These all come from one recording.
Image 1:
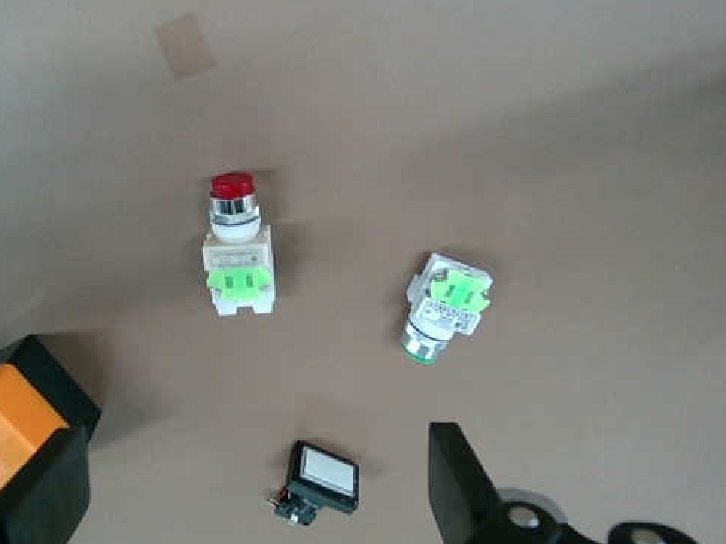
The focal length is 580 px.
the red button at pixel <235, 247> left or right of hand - Left
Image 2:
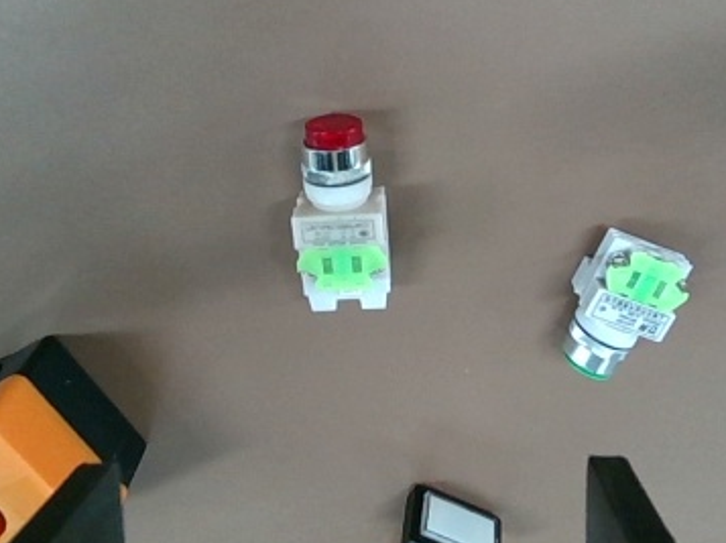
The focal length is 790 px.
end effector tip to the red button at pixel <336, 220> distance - 0.156 metres
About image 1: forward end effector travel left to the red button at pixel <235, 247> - 0.157 metres
